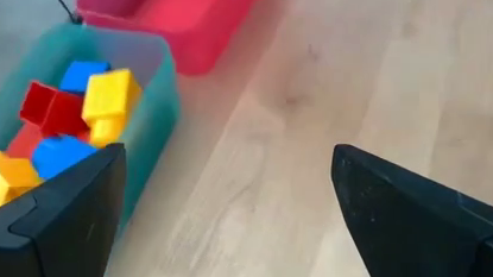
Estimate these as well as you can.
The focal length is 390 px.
**Question:** Suppose the image is mirrored across its horizontal midline. Is the yellow block at (5, 175) then right or left of centre?
**Answer:** Left.

**Question:** Cropping away the half of the image without the yellow block at (5, 175), which half would be kept, left or right?
**Answer:** Left.

**Question:** If the small blue block at (61, 151) were pushed directly away from the centre of the photo, which way would it move in the image, left or right?
**Answer:** Left.

